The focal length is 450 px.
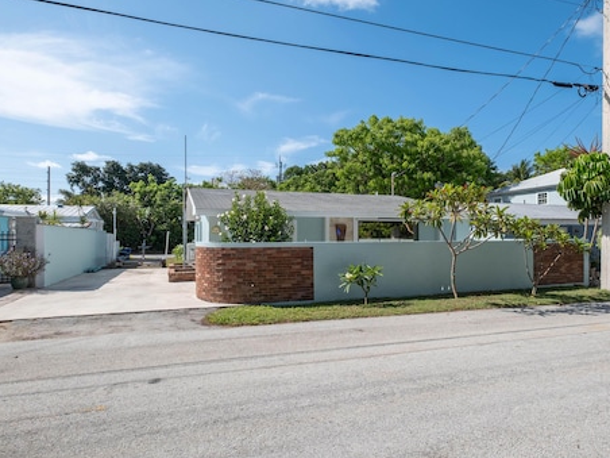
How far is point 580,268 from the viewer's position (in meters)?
14.9

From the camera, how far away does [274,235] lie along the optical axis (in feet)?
41.0

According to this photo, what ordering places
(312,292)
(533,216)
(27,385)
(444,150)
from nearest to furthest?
(27,385) < (312,292) < (533,216) < (444,150)

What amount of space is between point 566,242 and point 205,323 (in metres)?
10.1

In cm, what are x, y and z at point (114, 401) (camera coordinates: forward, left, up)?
(465, 192, -175)

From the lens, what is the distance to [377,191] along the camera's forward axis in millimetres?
32755

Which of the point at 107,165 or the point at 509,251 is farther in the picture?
the point at 107,165

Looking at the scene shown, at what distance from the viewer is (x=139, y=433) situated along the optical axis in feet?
12.8

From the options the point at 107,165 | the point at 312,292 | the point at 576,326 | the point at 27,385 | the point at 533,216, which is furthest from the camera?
the point at 107,165

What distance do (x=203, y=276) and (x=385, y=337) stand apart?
602cm

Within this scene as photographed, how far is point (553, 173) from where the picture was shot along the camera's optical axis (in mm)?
32142

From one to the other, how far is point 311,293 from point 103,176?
2330 inches

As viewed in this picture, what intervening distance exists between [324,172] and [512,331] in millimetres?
39829

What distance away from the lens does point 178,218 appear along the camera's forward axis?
40.4 m

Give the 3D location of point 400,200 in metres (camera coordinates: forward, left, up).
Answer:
(22.29, -4.81, 1.42)

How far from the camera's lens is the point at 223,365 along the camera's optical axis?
19.5ft

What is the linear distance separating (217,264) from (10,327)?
434cm

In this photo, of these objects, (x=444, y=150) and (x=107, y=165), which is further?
(x=107, y=165)

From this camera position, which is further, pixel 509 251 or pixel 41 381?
pixel 509 251

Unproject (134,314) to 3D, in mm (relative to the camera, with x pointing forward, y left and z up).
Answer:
(10041, 3694, -1859)

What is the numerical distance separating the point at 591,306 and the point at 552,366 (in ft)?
22.3

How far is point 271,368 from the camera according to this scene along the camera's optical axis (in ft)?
18.9

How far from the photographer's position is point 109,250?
93.7ft
